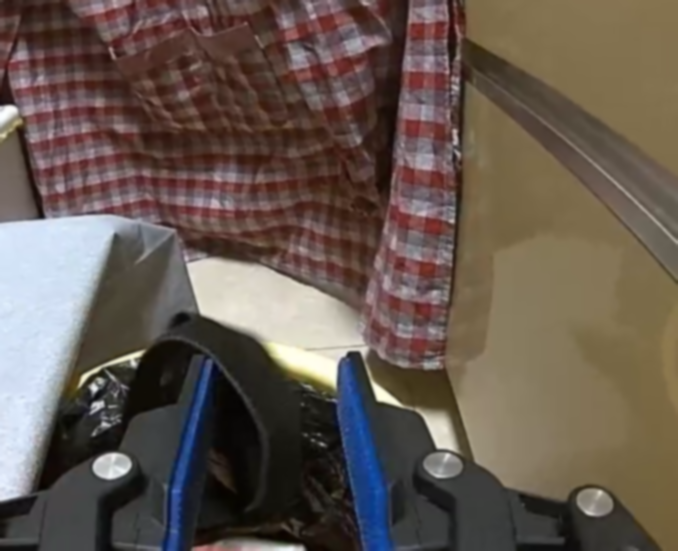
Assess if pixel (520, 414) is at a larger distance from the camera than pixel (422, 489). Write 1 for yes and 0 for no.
1
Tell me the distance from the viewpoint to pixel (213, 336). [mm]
130 millimeters
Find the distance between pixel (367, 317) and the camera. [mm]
648 millimeters
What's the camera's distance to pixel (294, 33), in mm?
486 millimeters
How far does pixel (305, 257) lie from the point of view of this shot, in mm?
834 millimeters
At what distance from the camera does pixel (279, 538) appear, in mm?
416 millimeters
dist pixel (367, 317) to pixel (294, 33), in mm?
351 millimeters
